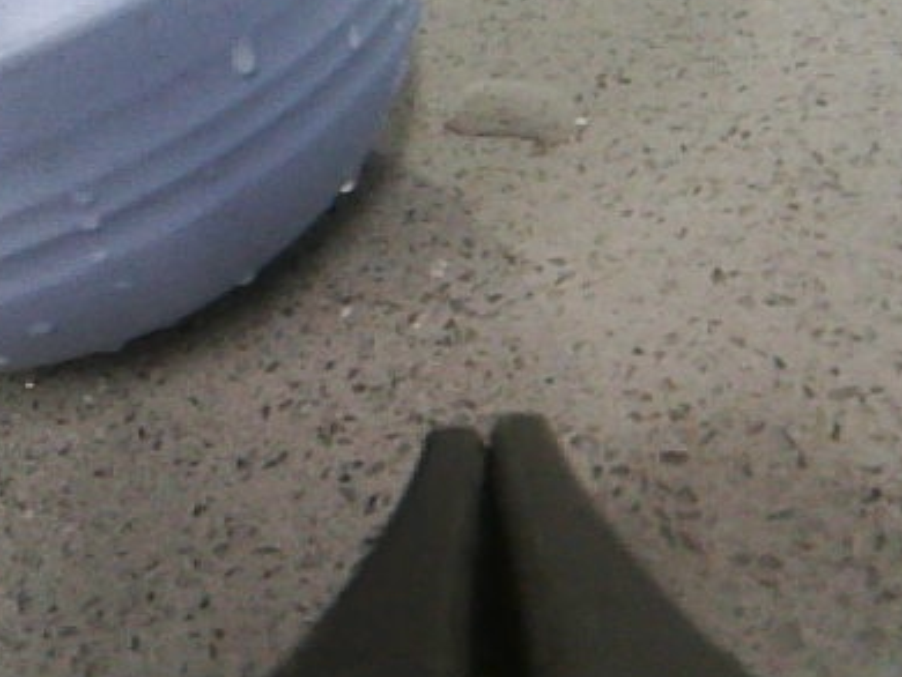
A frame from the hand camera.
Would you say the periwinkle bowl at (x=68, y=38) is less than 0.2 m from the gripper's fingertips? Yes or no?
yes

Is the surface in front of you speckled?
Yes, it is.

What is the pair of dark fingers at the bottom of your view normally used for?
Gripping and holding objects.

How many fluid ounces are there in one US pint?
There are 16 US fluid ounces in one US pint.

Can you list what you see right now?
I see a rounded, ridged bluish object with droplets on it, a speckled surface with a small pale lump on it, and two dark gripper fingers.

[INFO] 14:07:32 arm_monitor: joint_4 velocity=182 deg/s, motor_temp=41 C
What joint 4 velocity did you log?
182 deg/s

